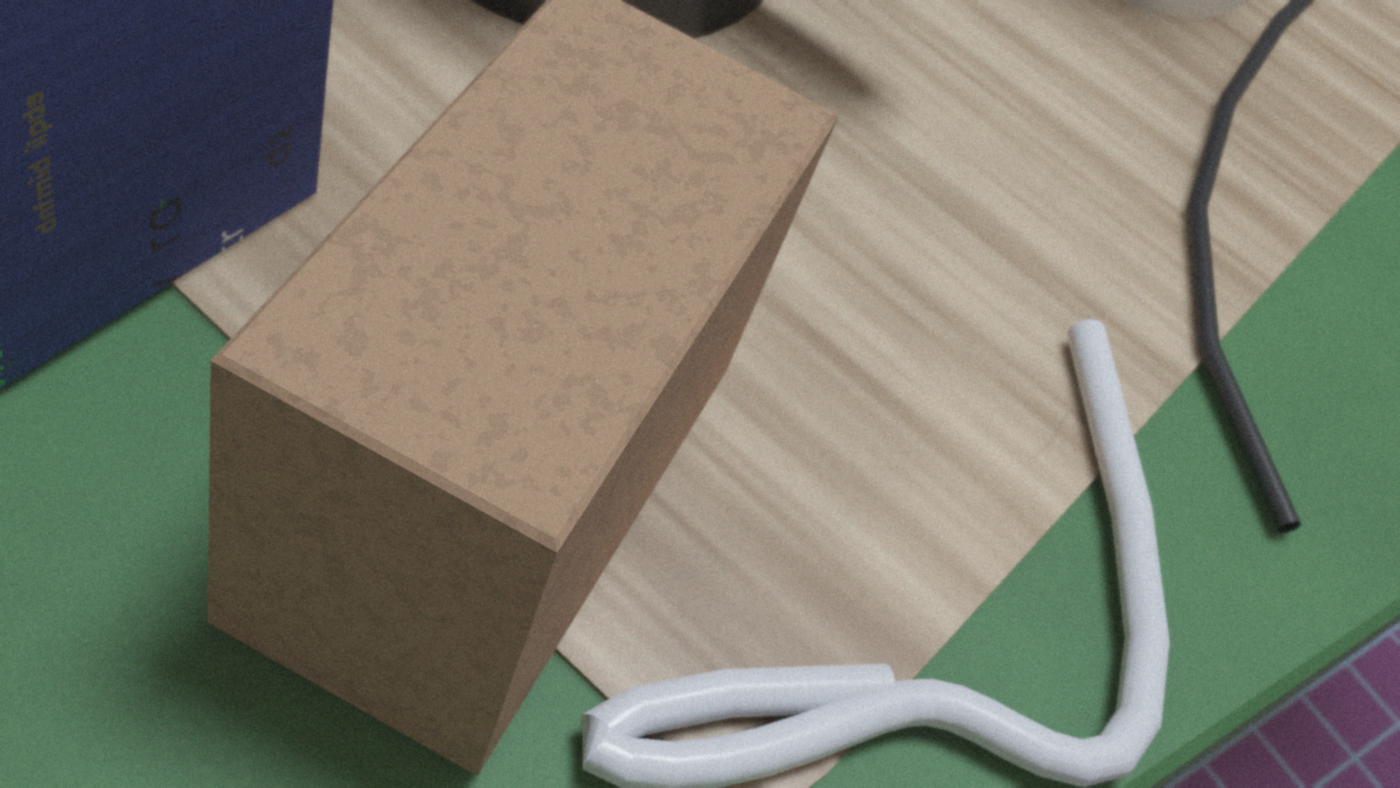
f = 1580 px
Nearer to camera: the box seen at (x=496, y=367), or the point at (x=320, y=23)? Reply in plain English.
The nearer one is the box seen at (x=496, y=367).
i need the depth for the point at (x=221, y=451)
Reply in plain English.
16.7 centimetres.
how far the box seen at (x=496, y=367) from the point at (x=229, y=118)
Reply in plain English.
Around 7.4 centimetres, point to point.
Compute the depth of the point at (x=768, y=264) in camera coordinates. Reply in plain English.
The depth is 21.5 centimetres.
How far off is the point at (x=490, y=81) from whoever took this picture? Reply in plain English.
That's 18.7 centimetres.
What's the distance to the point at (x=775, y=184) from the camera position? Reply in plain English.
About 18.9 centimetres.
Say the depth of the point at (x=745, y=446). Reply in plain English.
It's roughly 23.7 centimetres from the lens.
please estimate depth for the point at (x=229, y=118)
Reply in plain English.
21.2 centimetres.
